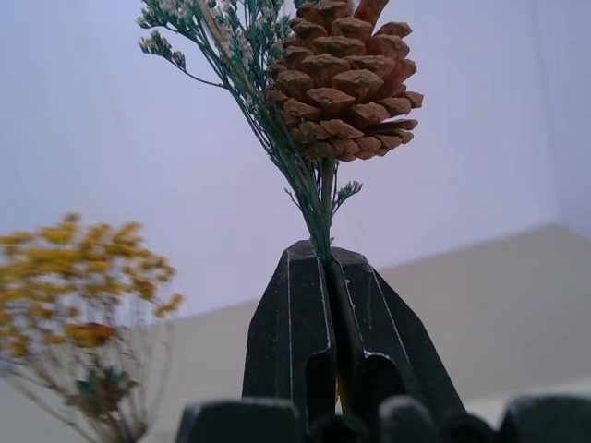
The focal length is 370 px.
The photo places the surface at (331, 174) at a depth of 9 cm.
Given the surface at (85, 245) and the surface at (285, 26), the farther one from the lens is the surface at (85, 245).
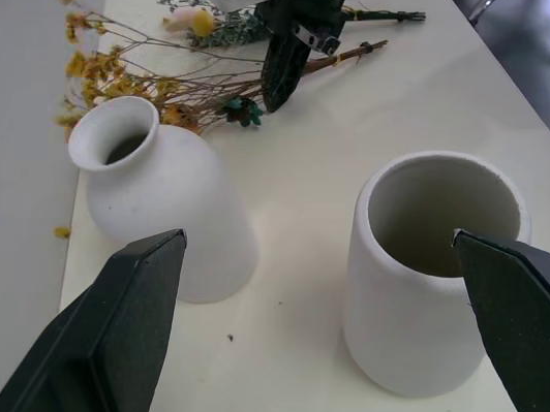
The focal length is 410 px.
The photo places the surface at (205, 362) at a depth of 26 cm.
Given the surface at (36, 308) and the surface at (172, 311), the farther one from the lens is the surface at (36, 308).
